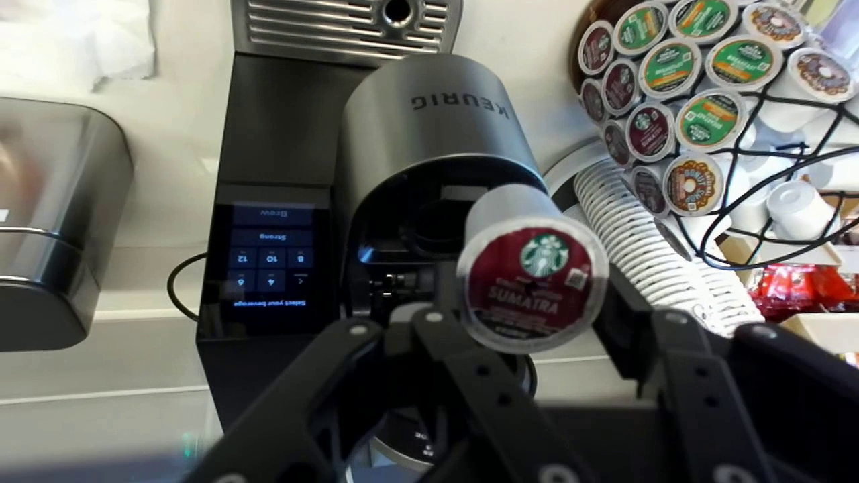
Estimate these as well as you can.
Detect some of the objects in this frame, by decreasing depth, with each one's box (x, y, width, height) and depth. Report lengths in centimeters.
- coffee pod: [580, 78, 28, 47], 51.1 cm
- coffee pod: [578, 20, 37, 56], 49.5 cm
- coffee pod: [730, 186, 40, 48], 47.8 cm
- coffee pod: [602, 119, 32, 48], 47.1 cm
- coffee pod: [601, 58, 40, 59], 45.9 cm
- coffee pod: [766, 180, 69, 60], 45.2 cm
- coffee pod: [613, 1, 55, 56], 44.6 cm
- coffee pod: [630, 162, 40, 55], 43.8 cm
- coffee pod: [625, 102, 51, 60], 42.1 cm
- coffee pod: [654, 215, 78, 46], 42.1 cm
- coffee pod: [638, 38, 65, 63], 41.0 cm
- coffee pod: [662, 152, 87, 65], 38.4 cm
- coffee pod: [675, 89, 81, 63], 38.0 cm
- coffee pod: [705, 35, 79, 57], 38.0 cm
- coffee pod: [758, 48, 98, 84], 36.1 cm
- coffee pod: [456, 184, 153, 170], 14.8 cm

